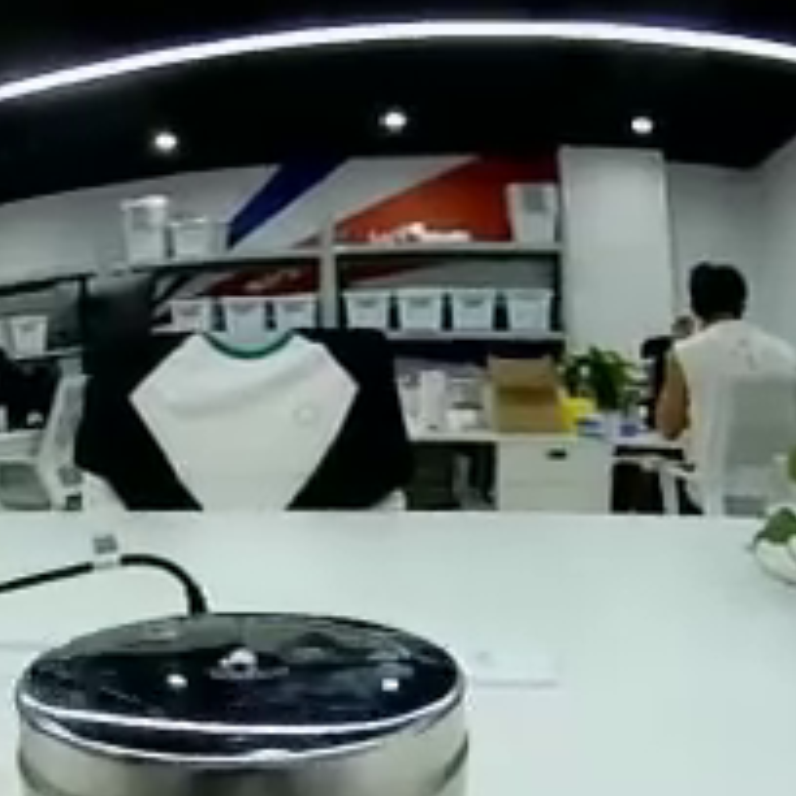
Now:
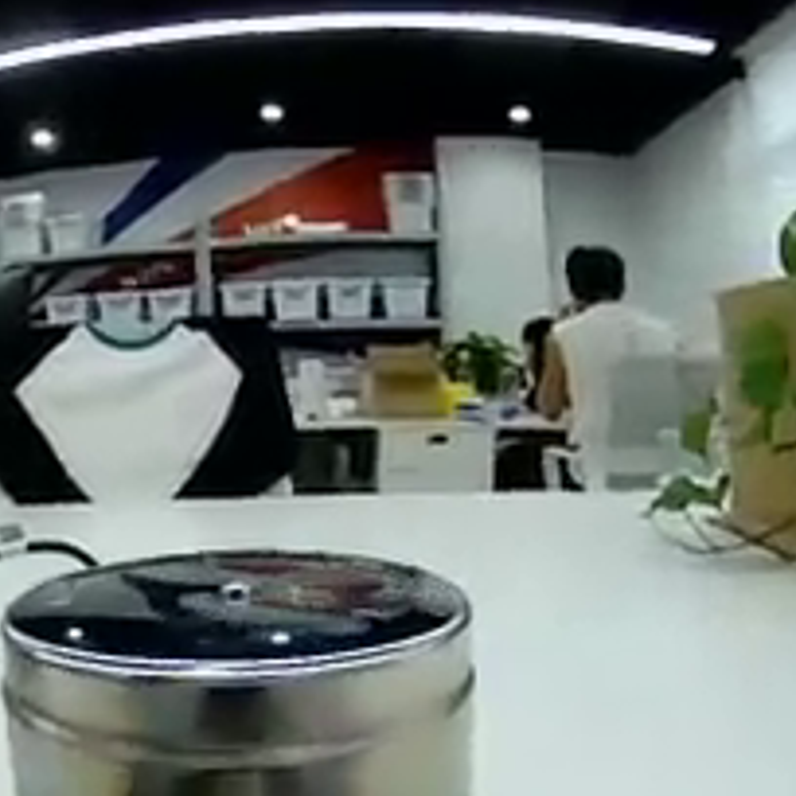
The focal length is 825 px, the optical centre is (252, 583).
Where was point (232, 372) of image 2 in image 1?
[347, 384]
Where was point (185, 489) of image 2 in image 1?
[297, 500]
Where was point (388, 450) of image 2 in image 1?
[507, 464]
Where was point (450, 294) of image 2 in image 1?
[573, 307]
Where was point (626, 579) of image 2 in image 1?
[723, 609]
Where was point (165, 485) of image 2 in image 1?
[278, 495]
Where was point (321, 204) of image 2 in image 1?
[446, 213]
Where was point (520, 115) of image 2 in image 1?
[643, 125]
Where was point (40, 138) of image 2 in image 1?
[163, 141]
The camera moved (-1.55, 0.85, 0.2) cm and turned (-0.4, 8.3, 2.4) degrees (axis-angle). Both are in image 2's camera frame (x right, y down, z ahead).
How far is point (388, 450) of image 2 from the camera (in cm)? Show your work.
Same point in image 1: (507, 464)
Lens distortion: too large to triangulate
Depth by eye ≈ 266.5 cm
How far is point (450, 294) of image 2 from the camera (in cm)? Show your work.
Same point in image 1: (573, 307)
Lens distortion: too large to triangulate
Depth by eye ≈ 462.7 cm
